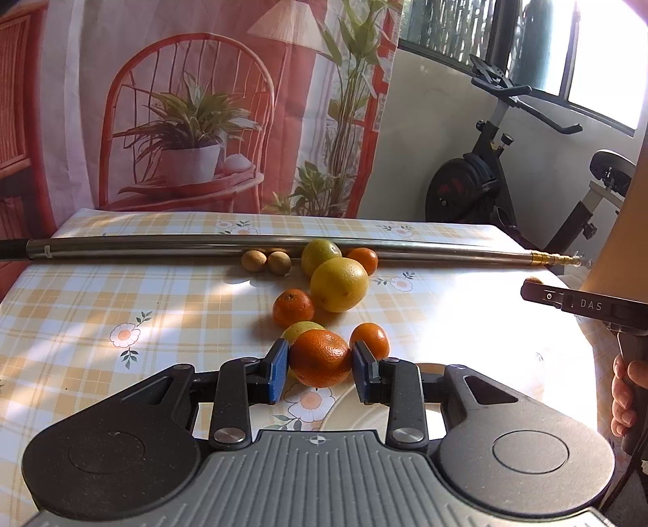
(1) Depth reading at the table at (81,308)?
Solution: 0.244 meters.
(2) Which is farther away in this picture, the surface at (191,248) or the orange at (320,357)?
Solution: The surface at (191,248).
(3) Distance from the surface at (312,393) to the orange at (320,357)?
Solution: 0.111 meters.
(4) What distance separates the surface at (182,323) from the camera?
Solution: 0.264 meters.
